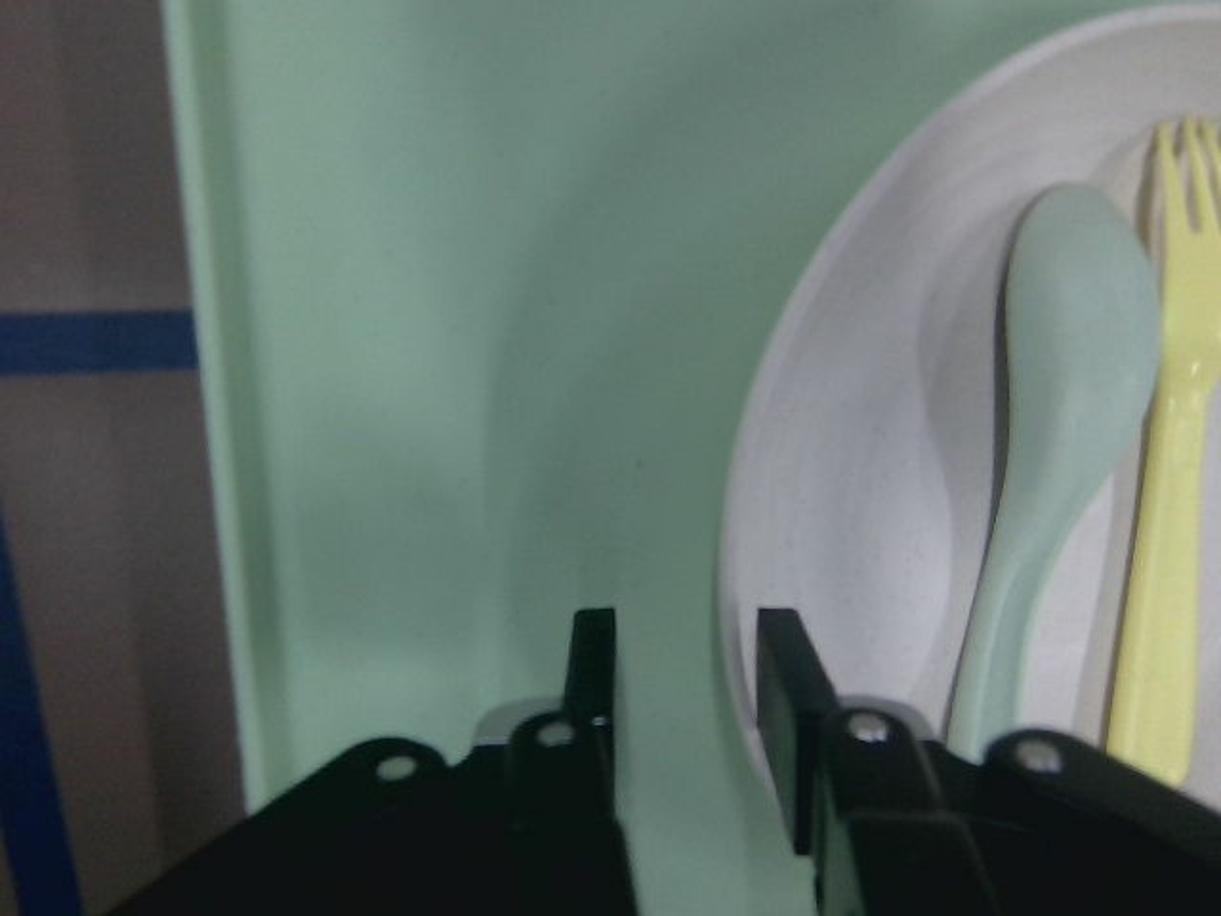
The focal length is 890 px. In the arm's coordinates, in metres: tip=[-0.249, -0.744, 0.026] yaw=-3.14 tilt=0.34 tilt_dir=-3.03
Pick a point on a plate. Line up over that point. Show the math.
Plate: pixel (863, 478)
Going straight down, the gripper lands at: (690, 672)
Error right in the image ≈ 0.044 m
Error up in the image ≈ 0.030 m
Image right, in the arm's axes = (cos(yaw), sin(yaw)) = (cos(-3.14), sin(-3.14)) = (-1.000, -0.002)
Image up, in the arm's axes = (-sin(yaw), cos(yaw)) = (0.002, -1.000)
Move = error right · image right + error up · image up = 0.044 · (-1.000, -0.002) + 0.030 · (0.002, -1.000) = (-0.044, -0.030) m
Target = tip + move = (-0.249, -0.744) + (-0.044, -0.030) = (-0.293, -0.774) m
Distance to move = √((-0.044)² + (-0.030)²) = 0.053 m
Already lined up (within 0.02 m)? 0.053 ≥ 0.02, so no
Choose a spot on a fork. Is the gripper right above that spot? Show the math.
Fork: pixel (1151, 729)
Going straight down, the gripper lands at: (690, 672)
Error right in the image ≈ 0.124 m
Error up in the image ≈ -0.037 m
Image right, in the arm's axes = (cos(yaw), sin(yaw)) = (cos(-3.14), sin(-3.14)) = (-1.000, -0.002)
Image up, in the arm's axes = (-sin(yaw), cos(yaw)) = (0.002, -1.000)
Move = error right · image right + error up · image up = 0.124 · (-1.000, -0.002) + (-0.037) · (0.002, -1.000) = (-0.124, 0.037) m
Target = tip + move = (-0.249, -0.744) + (-0.124, 0.037) = (-0.373, -0.707) m
Distance to move = √((-0.124)² + 0.037²) = 0.129 m
Lined up (within 0.02 m)? 0.129 ≥ 0.02, so no
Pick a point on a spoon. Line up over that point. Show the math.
Spoon: pixel (1082, 323)
Going straight down, the gripper lands at: (690, 672)
Error right in the image ≈ 0.083 m
Error up in the image ≈ 0.060 m
Image right, in the arm's axes = (cos(yaw), sin(yaw)) = (cos(-3.14), sin(-3.14)) = (-1.000, -0.002)
Image up, in the arm's axes = (-sin(yaw), cos(yaw)) = (0.002, -1.000)
Move = error right · image right + error up · image up = 0.083 · (-1.000, -0.002) + 0.060 · (0.002, -1.000) = (-0.083, -0.060) m
Target = tip + move = (-0.249, -0.744) + (-0.083, -0.060) = (-0.332, -0.804) m
Distance to move = √((-0.083)² + (-0.060)²) = 0.102 m
Already lined up (within 0.02 m)? 0.102 ≥ 0.02, so no
